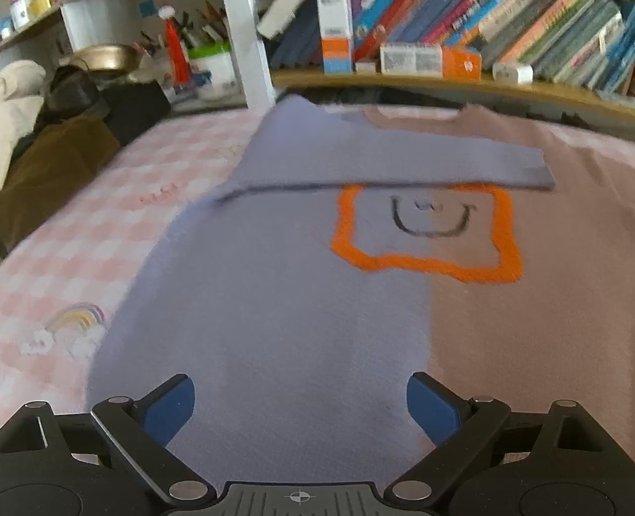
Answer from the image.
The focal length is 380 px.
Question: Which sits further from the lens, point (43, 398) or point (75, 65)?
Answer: Point (75, 65) is further away.

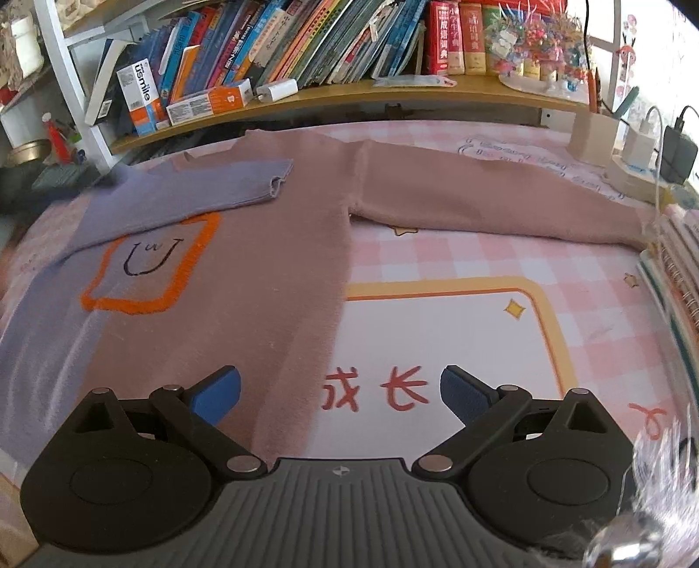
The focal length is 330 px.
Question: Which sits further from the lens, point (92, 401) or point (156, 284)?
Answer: Point (156, 284) is further away.

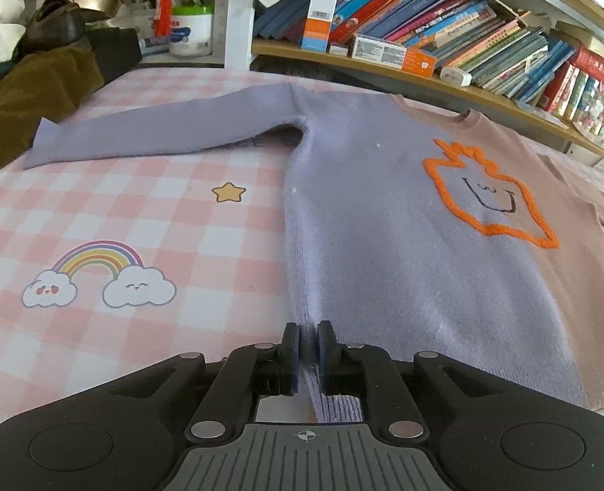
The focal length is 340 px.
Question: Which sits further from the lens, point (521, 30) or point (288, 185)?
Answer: Point (521, 30) is further away.

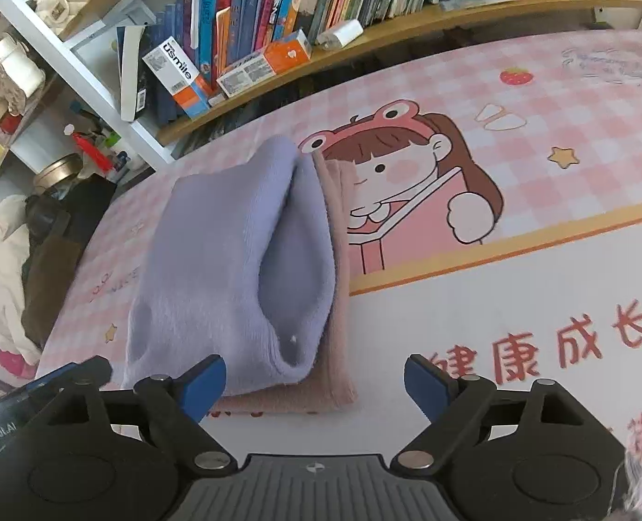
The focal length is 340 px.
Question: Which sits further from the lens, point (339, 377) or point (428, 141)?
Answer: Point (428, 141) is further away.

